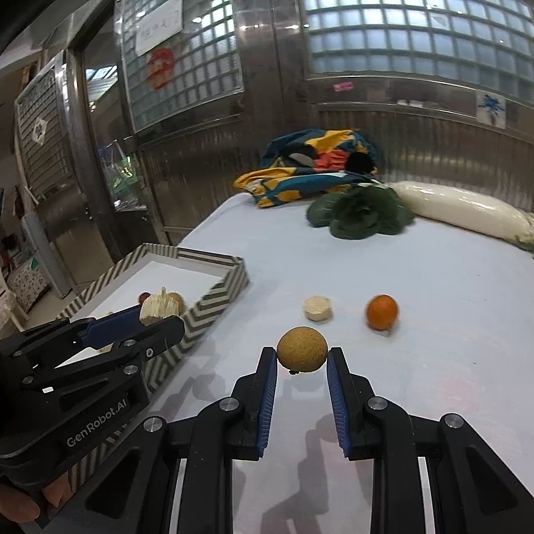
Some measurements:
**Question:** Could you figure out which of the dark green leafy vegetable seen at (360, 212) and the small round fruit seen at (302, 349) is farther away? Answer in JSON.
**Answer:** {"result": "dark green leafy vegetable"}

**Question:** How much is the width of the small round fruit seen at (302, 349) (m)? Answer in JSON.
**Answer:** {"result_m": 0.024}

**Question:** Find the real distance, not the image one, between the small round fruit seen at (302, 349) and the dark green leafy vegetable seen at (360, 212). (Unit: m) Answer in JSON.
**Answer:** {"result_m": 0.324}

